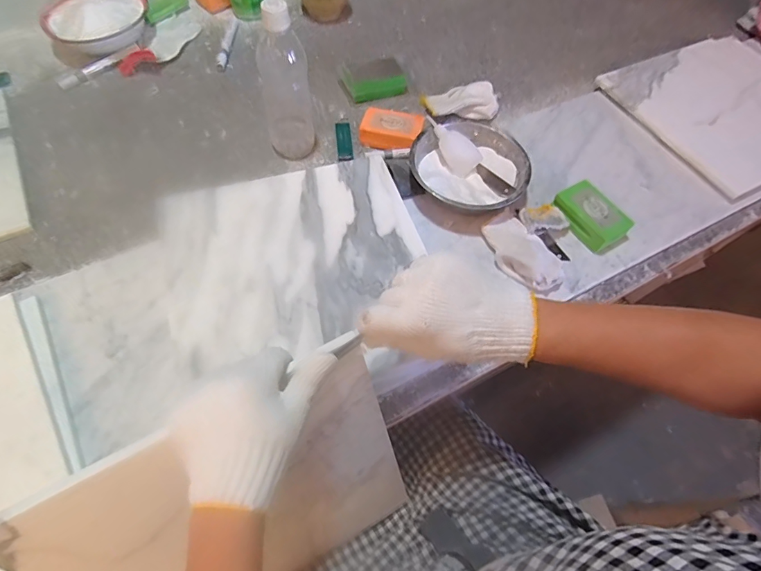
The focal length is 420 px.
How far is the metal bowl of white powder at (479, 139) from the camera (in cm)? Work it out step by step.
Opposite edges: (409, 164), (531, 164)
Real size across the view ~ 17.3 cm
Size in the image = 531 - 409 = 122 px
Depth = focal length * real size / size in the image = 420 * 17.3 / 122 = 59.6 cm
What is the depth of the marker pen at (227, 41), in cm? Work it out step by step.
Opposite edges: (235, 18), (219, 71)
Real size across the view ~ 9.9 cm
Size in the image = sqrt((235 - 219)**2 + (71 - 18)**2) = 55 px
Depth = focal length * real size / size in the image = 420 * 9.9 / 55 = 75.6 cm
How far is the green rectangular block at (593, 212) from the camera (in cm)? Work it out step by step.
Opposite edges: (563, 189), (618, 242)
Real size across the view ~ 10.5 cm
Size in the image = sqrt((618 - 563)**2 + (242 - 189)**2) = 76 px
Depth = focal length * real size / size in the image = 420 * 10.5 / 76 = 58.0 cm
